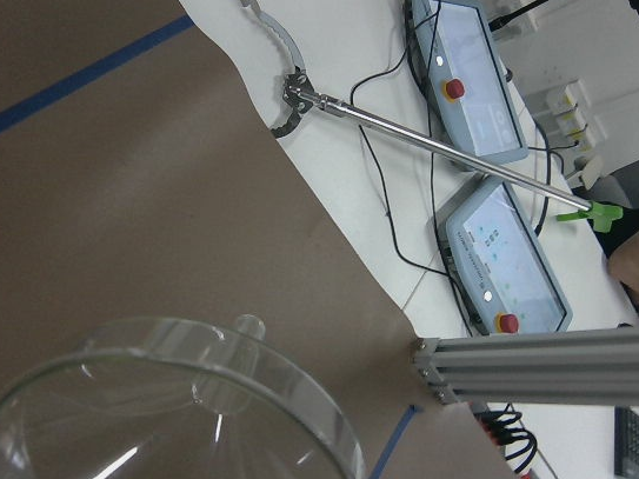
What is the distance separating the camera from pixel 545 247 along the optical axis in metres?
0.999

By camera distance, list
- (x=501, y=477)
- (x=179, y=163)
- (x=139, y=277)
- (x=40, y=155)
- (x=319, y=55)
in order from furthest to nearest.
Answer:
1. (x=319, y=55)
2. (x=501, y=477)
3. (x=179, y=163)
4. (x=139, y=277)
5. (x=40, y=155)

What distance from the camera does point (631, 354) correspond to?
39.4cm

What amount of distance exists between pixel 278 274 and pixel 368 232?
0.260m

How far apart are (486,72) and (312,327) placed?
0.642m

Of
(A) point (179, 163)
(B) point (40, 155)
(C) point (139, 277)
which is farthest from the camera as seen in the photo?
(A) point (179, 163)

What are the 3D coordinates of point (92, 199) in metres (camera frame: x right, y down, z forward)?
(-0.151, -0.027, 0.364)

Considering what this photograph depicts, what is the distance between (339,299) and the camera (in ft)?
1.615

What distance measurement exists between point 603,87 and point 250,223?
2.157 metres

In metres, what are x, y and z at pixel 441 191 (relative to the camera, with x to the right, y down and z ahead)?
(0.183, -0.072, 0.815)

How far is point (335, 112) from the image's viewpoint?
26.08 inches

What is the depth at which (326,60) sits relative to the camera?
69.6 cm

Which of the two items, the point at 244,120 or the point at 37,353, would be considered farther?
the point at 244,120

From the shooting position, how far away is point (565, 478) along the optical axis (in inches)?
34.50

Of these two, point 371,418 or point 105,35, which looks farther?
point 371,418

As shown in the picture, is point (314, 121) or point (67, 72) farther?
point (314, 121)

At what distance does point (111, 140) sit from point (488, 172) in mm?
600

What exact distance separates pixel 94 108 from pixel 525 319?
2.295 ft

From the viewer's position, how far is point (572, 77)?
2.184 metres

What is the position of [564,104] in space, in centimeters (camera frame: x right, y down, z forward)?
(100.0, -55.4, 222.5)

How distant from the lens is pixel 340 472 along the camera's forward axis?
198mm

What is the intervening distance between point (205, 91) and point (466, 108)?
1.733 feet

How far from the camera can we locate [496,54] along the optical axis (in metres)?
0.952
